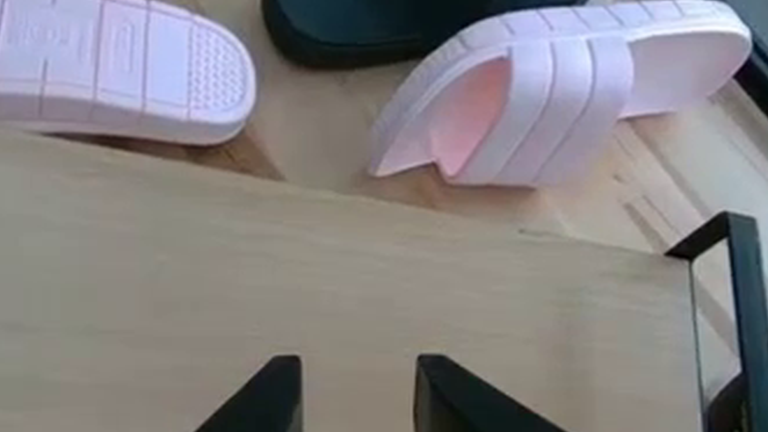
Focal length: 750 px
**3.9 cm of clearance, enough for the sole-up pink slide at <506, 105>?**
No.

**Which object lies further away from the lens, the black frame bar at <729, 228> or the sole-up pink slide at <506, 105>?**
The sole-up pink slide.

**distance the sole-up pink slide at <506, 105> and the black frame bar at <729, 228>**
Around 15.6 cm.

